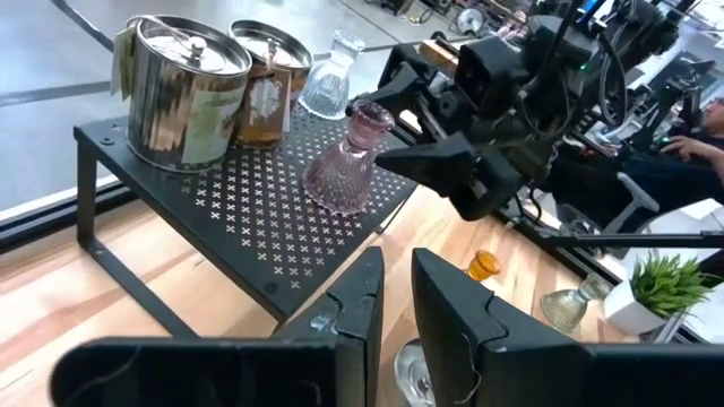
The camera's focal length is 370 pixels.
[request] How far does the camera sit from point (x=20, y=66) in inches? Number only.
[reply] 65.4
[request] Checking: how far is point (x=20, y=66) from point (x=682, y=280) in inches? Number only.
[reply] 97.4
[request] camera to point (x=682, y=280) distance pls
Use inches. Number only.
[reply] 23.8
